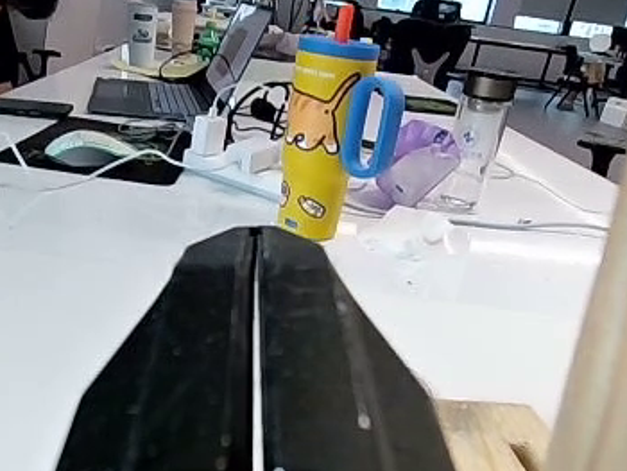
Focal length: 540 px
the spot at (45,162) depth from viewpoint (centimeters): 67.1
camera-to-spot at (545,187) distance (centimeters): 94.5
depth to the spot at (497,271) (centimeters): 60.2
camera-nearest of the spot at (310,144) and the spot at (140,17): spot at (310,144)
the spot at (124,350) z distance from camera (centimeters): 6.3
the spot at (468,147) observed depth (centimeters): 74.4
line length the spot at (124,350) to the spot at (497,271) (centimeters): 58.0
